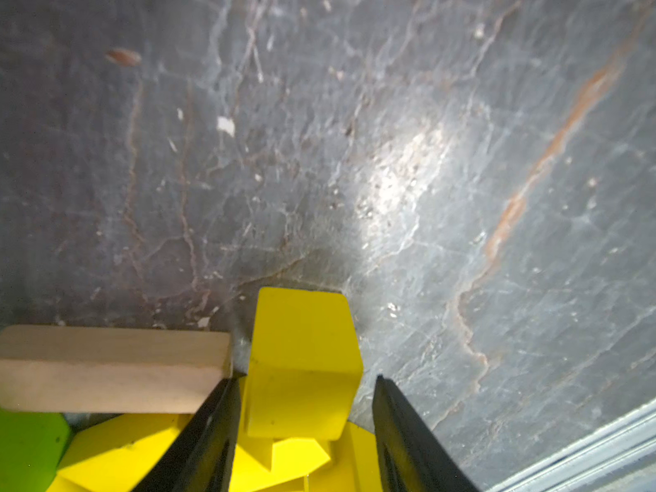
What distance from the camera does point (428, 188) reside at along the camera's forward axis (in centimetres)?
8.0

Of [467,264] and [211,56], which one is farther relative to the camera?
[467,264]

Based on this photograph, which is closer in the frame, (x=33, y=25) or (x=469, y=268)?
(x=33, y=25)

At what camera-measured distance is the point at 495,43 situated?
0.215 ft

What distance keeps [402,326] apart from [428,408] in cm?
5.6

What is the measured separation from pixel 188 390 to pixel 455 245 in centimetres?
9.6

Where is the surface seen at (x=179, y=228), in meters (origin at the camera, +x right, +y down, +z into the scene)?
(-0.042, -0.005, 0.075)

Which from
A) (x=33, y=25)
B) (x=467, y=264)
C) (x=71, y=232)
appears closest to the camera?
(x=33, y=25)

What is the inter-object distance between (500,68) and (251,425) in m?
0.107

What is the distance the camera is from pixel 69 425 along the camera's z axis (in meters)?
0.112

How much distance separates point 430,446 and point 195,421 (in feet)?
0.193

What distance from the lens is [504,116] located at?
74 millimetres

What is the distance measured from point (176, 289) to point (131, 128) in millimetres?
46

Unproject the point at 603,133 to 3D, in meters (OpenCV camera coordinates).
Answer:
(0.073, -0.028, 0.080)

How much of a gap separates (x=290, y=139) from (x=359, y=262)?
0.135 feet

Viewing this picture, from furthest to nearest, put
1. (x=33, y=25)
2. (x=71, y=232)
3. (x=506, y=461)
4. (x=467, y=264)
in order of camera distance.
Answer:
(x=506, y=461) → (x=467, y=264) → (x=71, y=232) → (x=33, y=25)

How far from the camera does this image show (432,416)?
0.139m

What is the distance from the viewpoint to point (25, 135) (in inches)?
2.30

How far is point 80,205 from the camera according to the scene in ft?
0.222

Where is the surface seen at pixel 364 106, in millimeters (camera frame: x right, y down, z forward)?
(9, -32, 67)

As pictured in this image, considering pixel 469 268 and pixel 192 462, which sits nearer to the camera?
pixel 192 462

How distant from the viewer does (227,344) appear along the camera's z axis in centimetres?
9.1

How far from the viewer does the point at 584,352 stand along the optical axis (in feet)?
0.423
